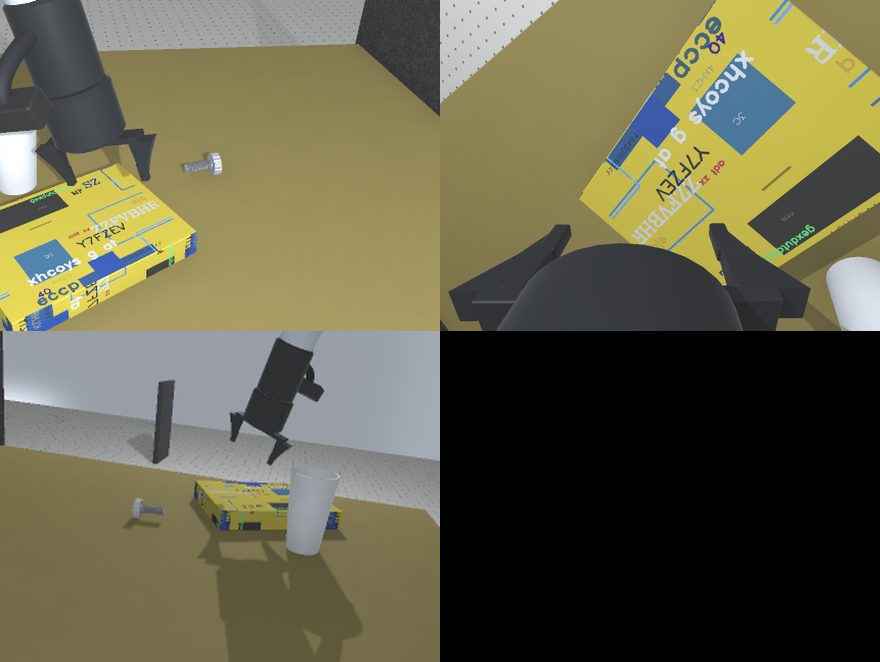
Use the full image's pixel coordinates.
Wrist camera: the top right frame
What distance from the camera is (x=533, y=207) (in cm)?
27.7

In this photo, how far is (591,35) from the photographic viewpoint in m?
0.194

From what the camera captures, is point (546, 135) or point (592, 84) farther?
point (546, 135)

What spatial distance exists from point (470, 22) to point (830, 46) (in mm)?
1236

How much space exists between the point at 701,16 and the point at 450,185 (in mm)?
356

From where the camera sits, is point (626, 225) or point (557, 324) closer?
point (557, 324)

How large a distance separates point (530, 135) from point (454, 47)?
1.108 meters

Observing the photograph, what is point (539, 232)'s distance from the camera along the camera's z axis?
288 millimetres

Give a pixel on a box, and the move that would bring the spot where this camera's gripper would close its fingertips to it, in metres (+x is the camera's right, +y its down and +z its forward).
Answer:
(747, 140), offset (0.068, -0.049, 0.034)

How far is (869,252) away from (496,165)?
1.204 ft

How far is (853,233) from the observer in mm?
185

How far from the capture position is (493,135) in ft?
0.850

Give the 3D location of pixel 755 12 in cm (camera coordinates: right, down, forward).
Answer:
(5.4, -8.5, 13.3)

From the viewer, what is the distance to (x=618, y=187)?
197 mm

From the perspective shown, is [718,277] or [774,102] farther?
[718,277]

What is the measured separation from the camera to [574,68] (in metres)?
0.208

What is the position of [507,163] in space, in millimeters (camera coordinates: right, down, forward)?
(-170, -3, 266)

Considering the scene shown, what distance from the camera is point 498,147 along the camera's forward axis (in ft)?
0.862
